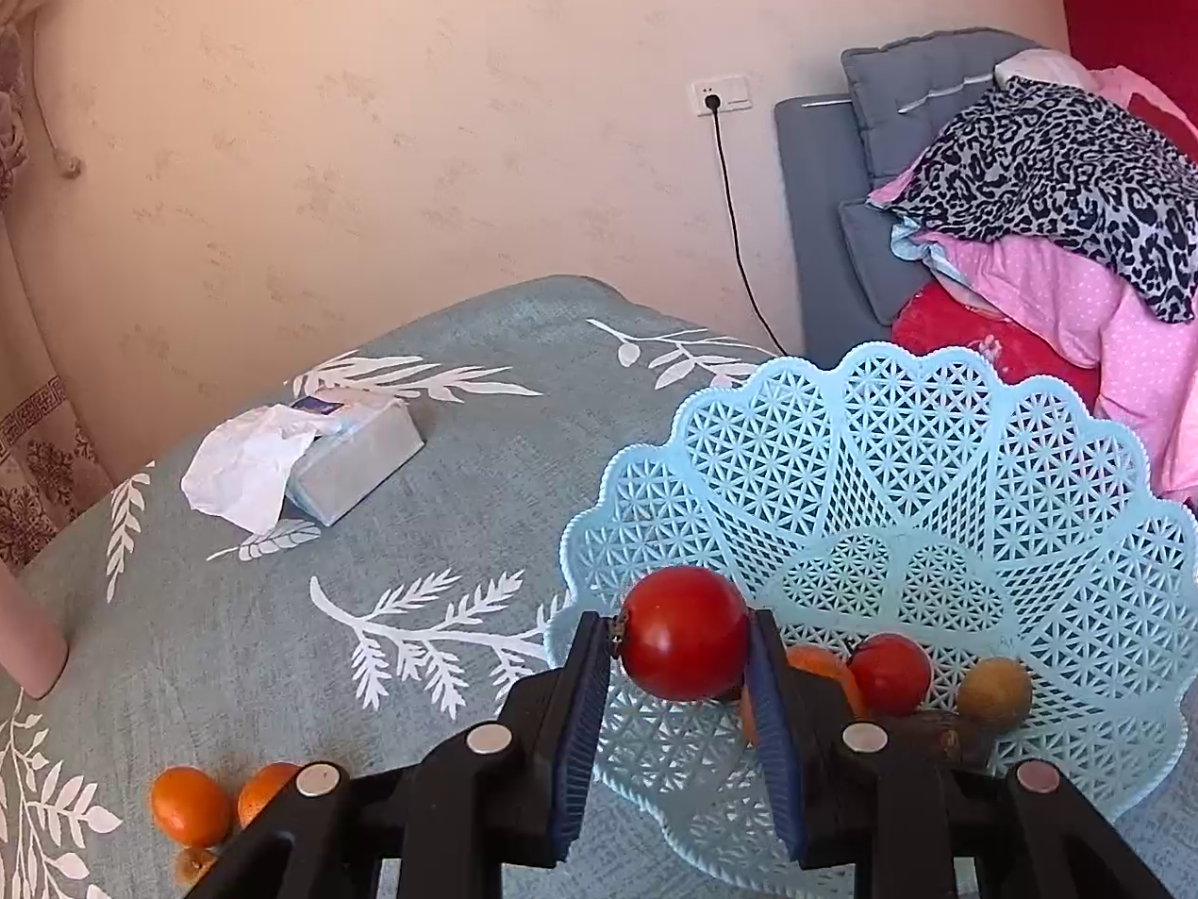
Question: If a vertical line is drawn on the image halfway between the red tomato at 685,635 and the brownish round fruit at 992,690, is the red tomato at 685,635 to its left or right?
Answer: left

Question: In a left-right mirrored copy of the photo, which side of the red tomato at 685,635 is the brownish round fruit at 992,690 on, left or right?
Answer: left

